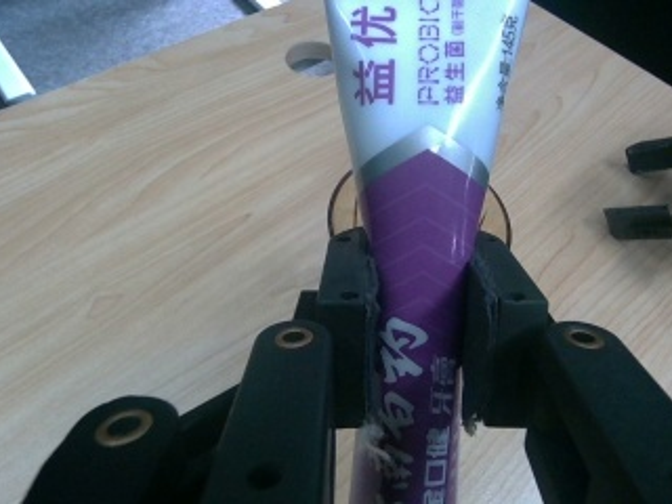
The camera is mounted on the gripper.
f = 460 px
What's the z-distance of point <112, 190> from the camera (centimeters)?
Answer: It's 31.8 centimeters away.
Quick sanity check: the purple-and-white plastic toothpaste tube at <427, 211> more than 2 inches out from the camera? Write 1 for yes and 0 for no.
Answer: 1
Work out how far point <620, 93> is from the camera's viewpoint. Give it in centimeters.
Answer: I'd say 39.7 centimeters.
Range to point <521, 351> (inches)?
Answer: Roughly 2.8 inches.
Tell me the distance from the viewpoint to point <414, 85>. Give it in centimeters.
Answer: Roughly 7.3 centimeters.
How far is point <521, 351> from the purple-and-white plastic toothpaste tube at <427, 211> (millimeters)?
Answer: ~28 millimeters
